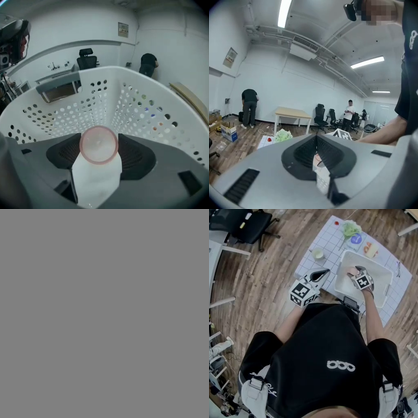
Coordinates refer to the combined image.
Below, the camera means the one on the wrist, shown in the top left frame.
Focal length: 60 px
I want to know how far the basket near (90, 102) is from the camera. Roughly is fine. Tell me briefly. -> The z-distance from the camera to the basket near (90, 102) is 14 cm.
depth of the point at (132, 62)
Roughly is fine. Tell me briefly. -> In this image, the depth of the point at (132, 62) is roughly 239 cm.
I want to know how far the point at (90, 61) is from the basket near (90, 102). Roughly is fine. Tell me briefly. -> distance from the point at (90, 61) to the basket near (90, 102) is roughly 174 cm
